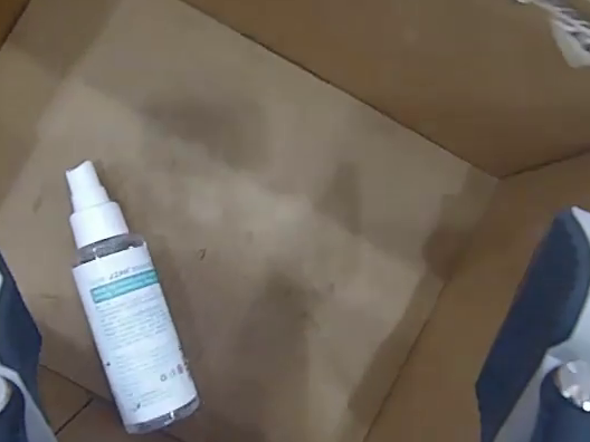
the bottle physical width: 1.5 inches
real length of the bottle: 5.4 inches
